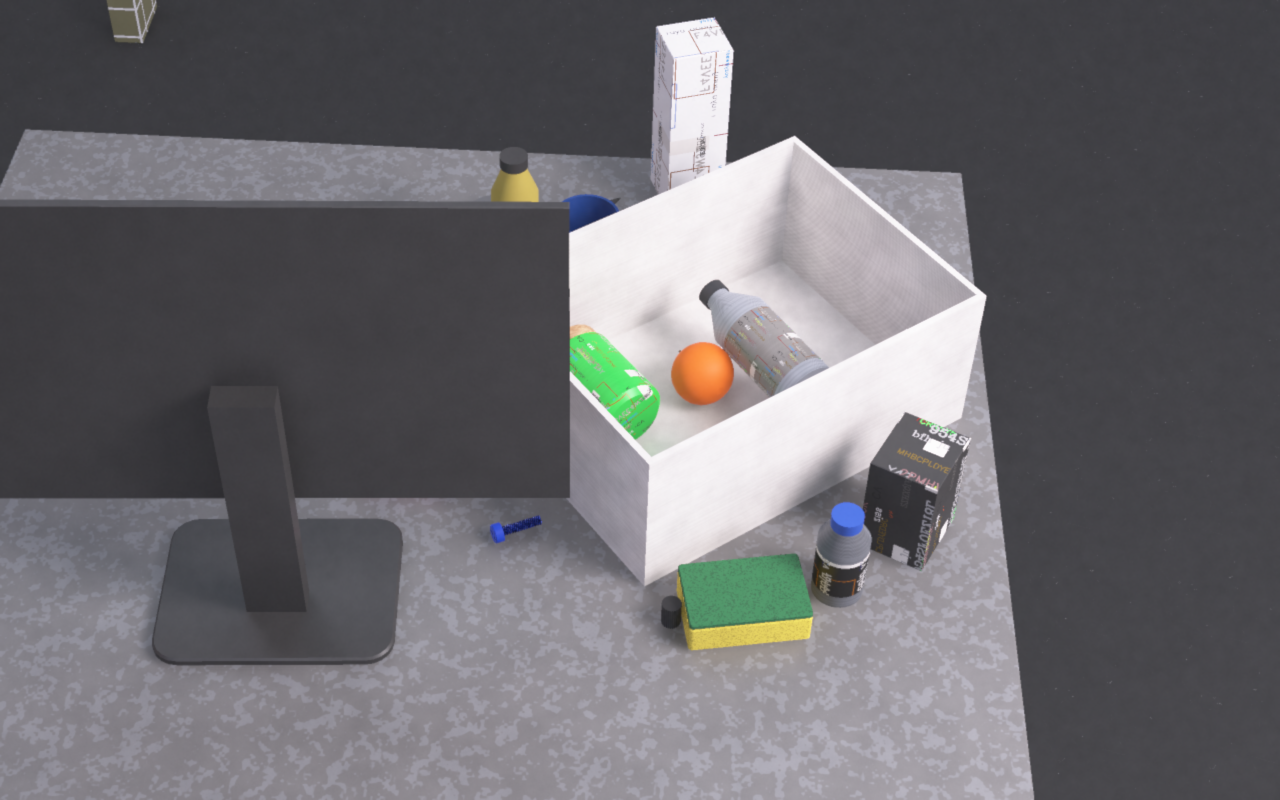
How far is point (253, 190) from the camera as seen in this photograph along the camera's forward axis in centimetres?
222.2

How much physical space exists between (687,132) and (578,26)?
5.045ft

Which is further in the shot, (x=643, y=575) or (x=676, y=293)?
(x=676, y=293)

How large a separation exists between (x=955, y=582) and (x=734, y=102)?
5.809ft

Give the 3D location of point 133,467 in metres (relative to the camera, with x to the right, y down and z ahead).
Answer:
(-0.440, 0.059, 1.677)

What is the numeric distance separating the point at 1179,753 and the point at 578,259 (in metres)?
1.117

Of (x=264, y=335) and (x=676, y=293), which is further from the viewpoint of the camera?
(x=676, y=293)

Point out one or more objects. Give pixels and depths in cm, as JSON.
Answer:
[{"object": "box", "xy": [690, 102], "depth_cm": 210.7}, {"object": "sponge", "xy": [744, 601], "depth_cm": 176.9}]

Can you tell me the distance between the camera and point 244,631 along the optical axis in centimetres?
176.5

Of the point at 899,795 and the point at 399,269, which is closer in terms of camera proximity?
the point at 399,269

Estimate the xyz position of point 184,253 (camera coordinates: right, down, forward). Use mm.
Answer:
(-355, -114, 1504)

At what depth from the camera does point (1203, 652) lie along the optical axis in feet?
8.587

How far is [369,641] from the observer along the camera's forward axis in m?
1.760

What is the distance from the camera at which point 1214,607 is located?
267.2cm

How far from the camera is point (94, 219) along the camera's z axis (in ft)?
4.847

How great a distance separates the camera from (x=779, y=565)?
180.0 cm

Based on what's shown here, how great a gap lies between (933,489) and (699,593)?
0.769 feet

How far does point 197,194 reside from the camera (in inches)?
87.17
